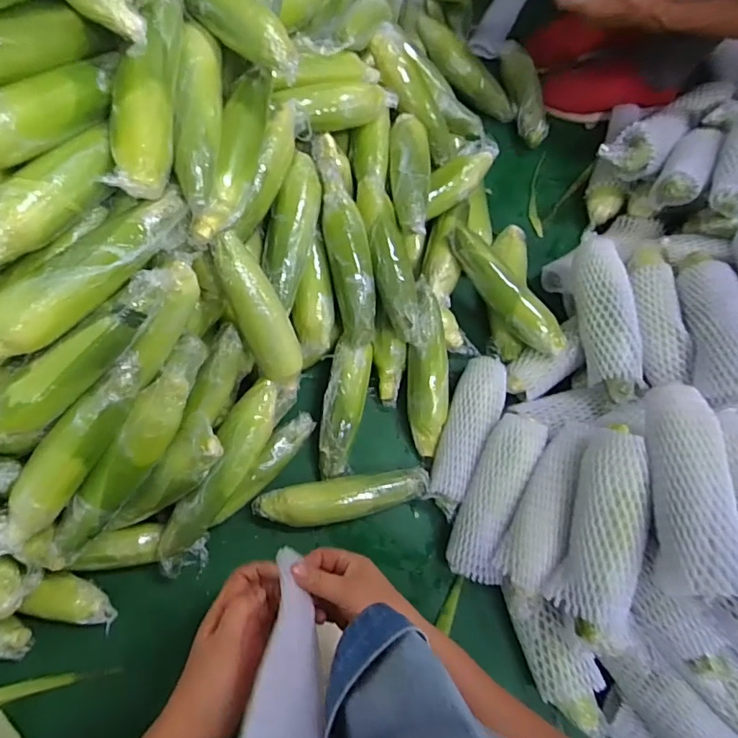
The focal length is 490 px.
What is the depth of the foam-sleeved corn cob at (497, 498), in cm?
63.8
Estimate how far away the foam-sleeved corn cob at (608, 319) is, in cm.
69.3
